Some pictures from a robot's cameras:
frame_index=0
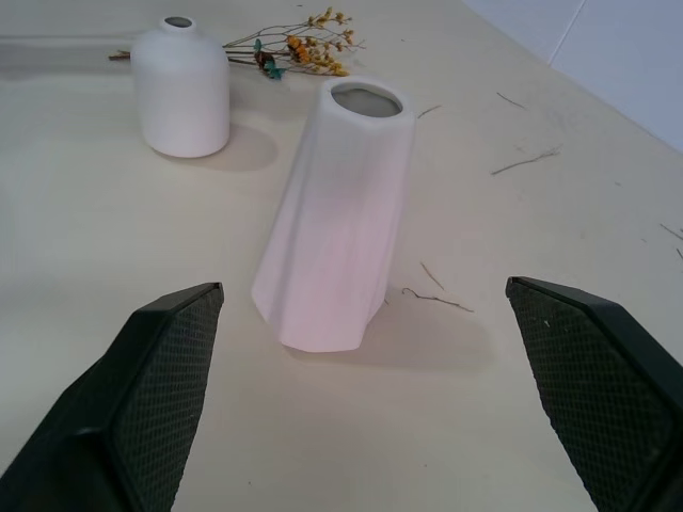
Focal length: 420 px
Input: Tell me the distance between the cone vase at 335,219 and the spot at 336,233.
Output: 0.3in.
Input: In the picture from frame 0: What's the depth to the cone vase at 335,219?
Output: 8.2in.
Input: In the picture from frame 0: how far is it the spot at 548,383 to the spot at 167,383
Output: 2.9in.
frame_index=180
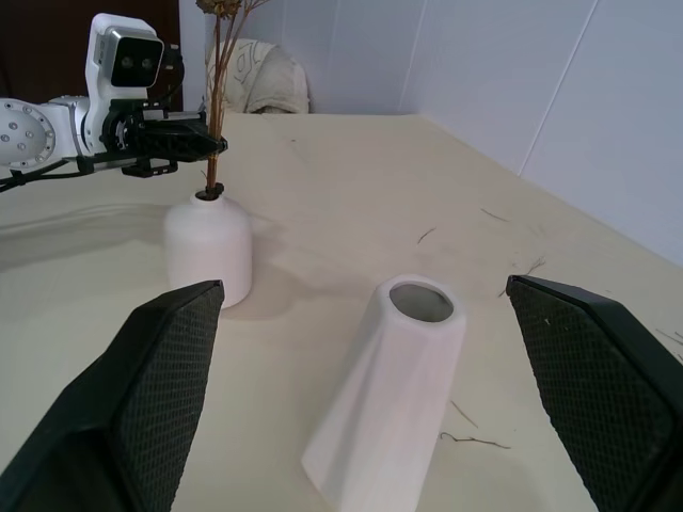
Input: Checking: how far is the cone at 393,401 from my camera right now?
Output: 8.7in.
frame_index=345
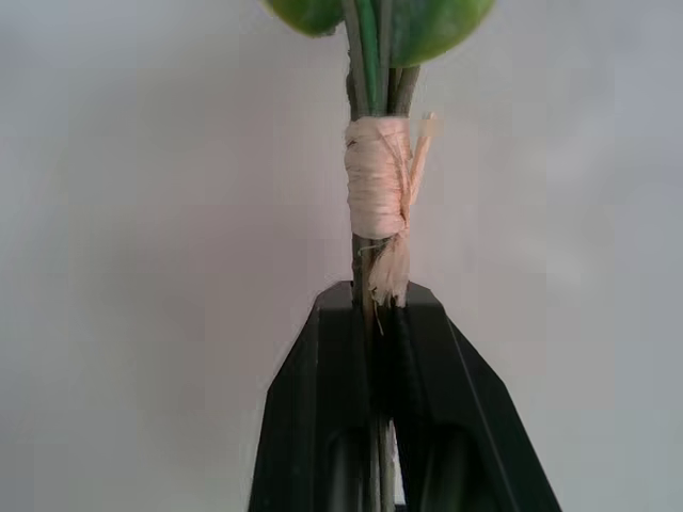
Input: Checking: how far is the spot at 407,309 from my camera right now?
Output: 2.9in.
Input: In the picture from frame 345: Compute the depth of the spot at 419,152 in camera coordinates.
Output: 3.4in.
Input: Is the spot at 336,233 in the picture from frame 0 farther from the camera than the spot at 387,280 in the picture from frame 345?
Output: Yes.
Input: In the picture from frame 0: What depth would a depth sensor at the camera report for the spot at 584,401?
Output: 2.9in.
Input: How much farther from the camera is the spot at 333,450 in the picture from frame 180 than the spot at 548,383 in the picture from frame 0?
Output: 6.6in.
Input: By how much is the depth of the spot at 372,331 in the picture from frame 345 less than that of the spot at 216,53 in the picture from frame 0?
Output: 9.4in.
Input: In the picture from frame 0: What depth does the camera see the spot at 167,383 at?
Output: 2.8in.
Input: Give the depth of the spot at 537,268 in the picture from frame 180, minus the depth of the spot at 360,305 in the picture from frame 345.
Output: 18.1in.
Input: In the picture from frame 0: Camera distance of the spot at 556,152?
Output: 19.5in.
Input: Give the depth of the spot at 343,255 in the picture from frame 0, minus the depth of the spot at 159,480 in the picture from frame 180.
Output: 5.9in.
